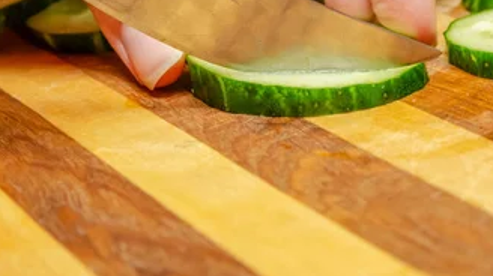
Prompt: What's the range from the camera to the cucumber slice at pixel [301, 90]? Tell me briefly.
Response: About 35.0 centimeters from the camera.

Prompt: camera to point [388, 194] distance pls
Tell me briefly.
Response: Around 32.0 centimeters.

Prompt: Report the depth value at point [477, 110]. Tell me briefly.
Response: I'd say 35.2 centimeters.

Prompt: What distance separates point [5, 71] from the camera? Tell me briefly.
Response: 38.7 centimeters or so.

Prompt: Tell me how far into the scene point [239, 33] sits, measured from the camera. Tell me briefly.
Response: Estimated at 35.8 centimeters.

